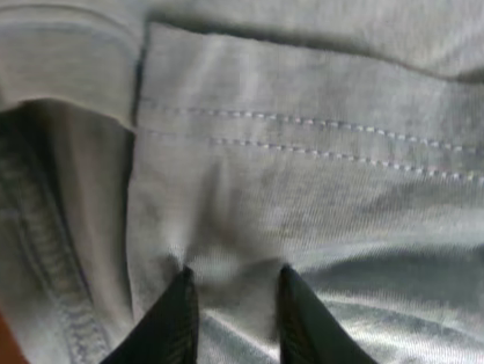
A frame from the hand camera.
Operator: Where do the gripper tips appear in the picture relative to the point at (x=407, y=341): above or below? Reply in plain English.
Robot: The gripper tips appear above the point at (x=407, y=341) in the picture.
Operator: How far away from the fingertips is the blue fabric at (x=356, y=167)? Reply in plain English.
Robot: 0.043 m.
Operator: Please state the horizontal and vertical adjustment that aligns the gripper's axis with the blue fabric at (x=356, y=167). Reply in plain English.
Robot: You'd move 0.030 m to the right and 0.028 m up.
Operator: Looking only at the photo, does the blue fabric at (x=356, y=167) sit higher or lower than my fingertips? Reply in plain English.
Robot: In the photo, the blue fabric at (x=356, y=167) appears higher than the fingertips.
